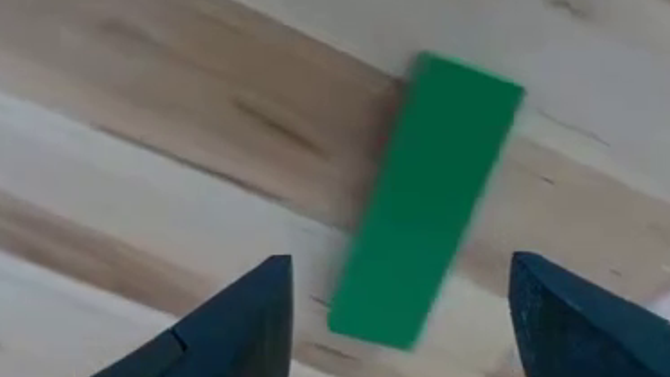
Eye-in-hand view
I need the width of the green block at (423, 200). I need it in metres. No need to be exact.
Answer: ~0.03 metres
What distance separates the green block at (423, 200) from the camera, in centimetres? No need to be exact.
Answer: ~15 centimetres
